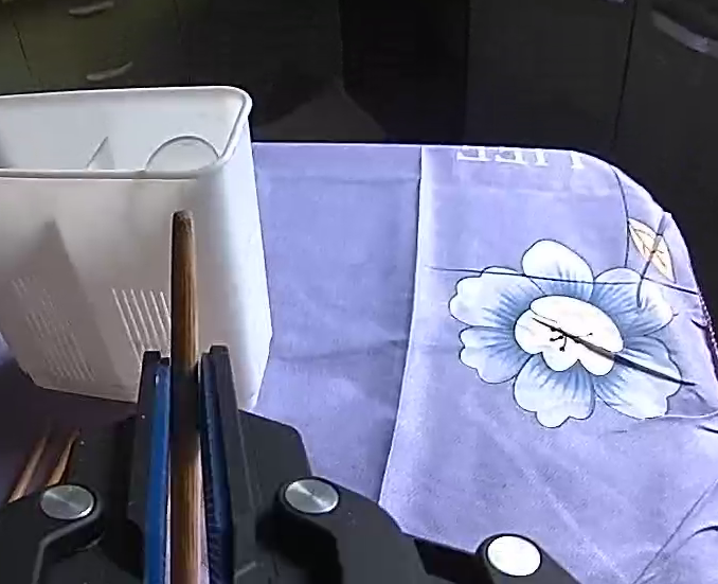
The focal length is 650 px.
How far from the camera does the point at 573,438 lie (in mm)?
324

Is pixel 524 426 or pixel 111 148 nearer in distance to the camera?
pixel 111 148

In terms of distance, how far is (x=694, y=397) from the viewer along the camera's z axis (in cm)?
33.6

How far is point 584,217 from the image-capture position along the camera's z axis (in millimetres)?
446

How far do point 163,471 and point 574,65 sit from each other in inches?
38.33

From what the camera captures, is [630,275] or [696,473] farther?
[630,275]

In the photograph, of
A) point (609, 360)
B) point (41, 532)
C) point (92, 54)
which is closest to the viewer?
point (41, 532)

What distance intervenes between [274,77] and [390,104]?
560 mm

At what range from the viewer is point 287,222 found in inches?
17.58

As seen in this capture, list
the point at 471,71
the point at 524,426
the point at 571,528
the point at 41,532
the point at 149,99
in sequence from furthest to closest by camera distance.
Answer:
the point at 471,71 > the point at 524,426 > the point at 571,528 > the point at 149,99 > the point at 41,532

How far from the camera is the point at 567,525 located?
0.952ft

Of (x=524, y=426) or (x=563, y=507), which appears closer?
(x=563, y=507)

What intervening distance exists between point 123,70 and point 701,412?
6.131 feet

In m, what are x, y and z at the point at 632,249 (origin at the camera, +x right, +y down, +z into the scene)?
(0.190, -0.023, 0.420)

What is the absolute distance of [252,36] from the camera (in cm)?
189.2

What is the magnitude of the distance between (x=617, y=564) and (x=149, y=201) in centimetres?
26.4

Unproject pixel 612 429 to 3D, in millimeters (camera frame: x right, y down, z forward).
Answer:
(139, 74, 328)

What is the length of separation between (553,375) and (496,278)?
80 mm

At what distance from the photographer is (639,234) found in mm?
430

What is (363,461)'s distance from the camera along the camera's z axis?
31.6 cm

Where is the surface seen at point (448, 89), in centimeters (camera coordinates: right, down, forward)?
(20.3, -41.5, 133.1)

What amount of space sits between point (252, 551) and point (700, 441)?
31.9 cm

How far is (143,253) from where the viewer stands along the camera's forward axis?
24.7 cm
